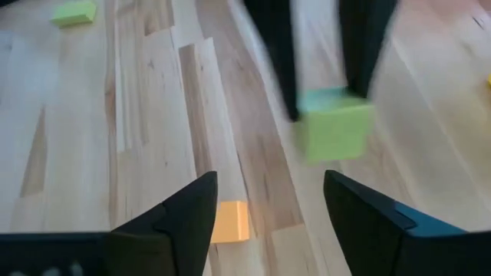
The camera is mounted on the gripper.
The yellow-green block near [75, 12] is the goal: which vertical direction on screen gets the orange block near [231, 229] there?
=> up
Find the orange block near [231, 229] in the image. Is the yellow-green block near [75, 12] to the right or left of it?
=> left
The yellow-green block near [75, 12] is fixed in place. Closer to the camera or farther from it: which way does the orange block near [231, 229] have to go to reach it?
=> farther
